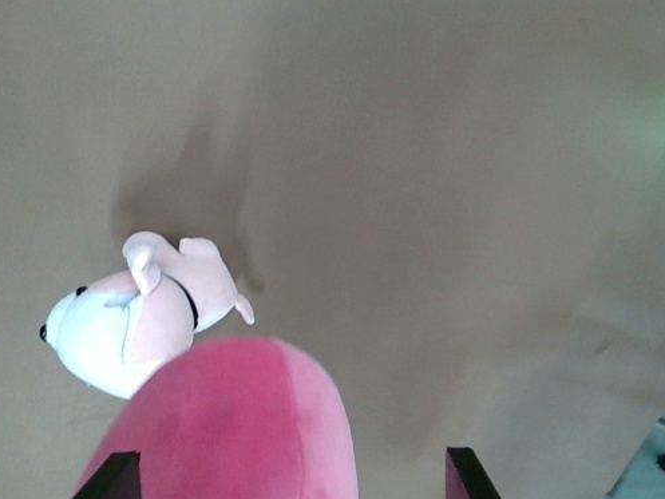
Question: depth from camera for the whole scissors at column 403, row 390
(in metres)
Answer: No whole scissors visible.

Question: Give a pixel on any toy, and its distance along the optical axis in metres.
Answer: column 232, row 482, 0.203m

